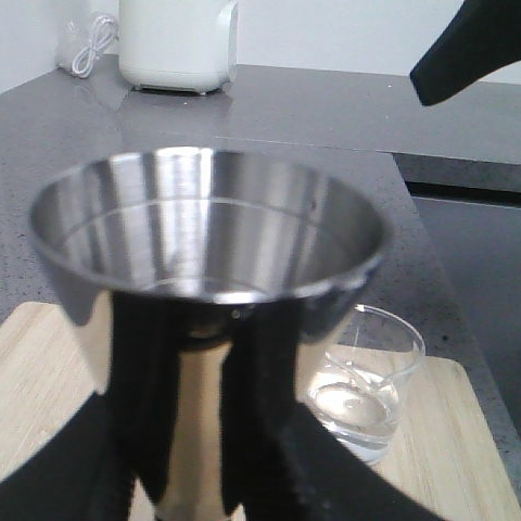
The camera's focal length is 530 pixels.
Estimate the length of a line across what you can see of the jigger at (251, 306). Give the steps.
Physical size ≈ 4.0 cm
Endpoints: (92, 371), (383, 253)
Size in pixels = √((383 - 92)² + (371 - 253)²) = 314 px
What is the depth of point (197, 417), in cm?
6.4
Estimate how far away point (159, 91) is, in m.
0.991
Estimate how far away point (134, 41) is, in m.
0.949
